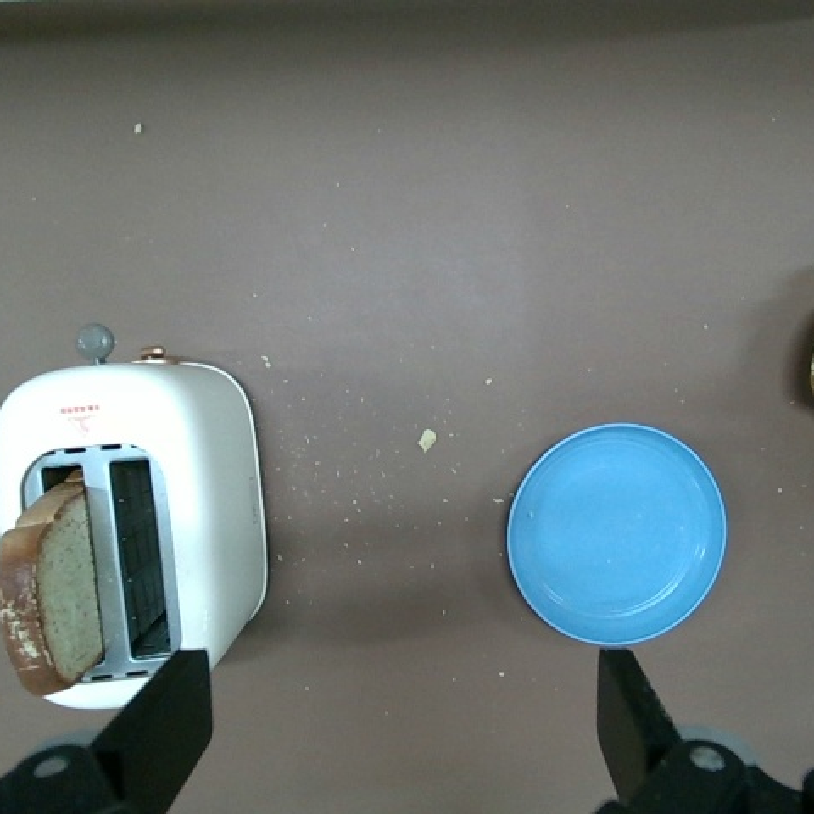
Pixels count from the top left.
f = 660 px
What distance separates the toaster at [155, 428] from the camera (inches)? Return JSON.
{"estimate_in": 16.1}
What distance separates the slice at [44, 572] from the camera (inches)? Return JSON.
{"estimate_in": 13.8}
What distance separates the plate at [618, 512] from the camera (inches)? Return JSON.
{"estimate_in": 23.3}
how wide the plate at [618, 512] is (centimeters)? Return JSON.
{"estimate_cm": 19.5}
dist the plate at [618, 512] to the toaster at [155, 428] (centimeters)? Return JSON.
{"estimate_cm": 39.2}
